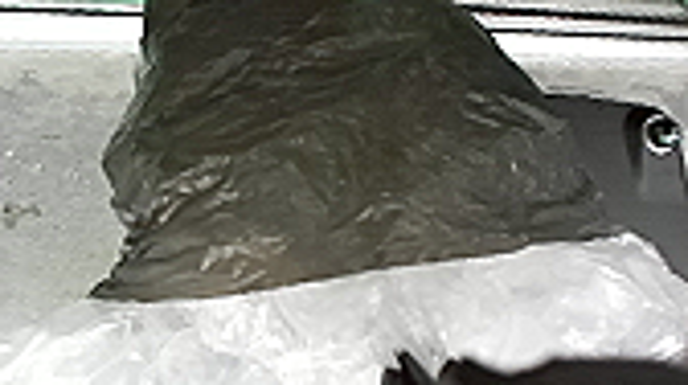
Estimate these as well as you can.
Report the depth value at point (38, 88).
About 611 mm.

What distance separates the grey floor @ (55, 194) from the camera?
About 603 mm.

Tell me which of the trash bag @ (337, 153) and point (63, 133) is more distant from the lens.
Point (63, 133).

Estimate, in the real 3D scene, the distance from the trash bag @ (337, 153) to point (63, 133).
About 645 mm.

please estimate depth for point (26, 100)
About 607 mm.

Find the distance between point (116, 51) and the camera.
About 642 mm.

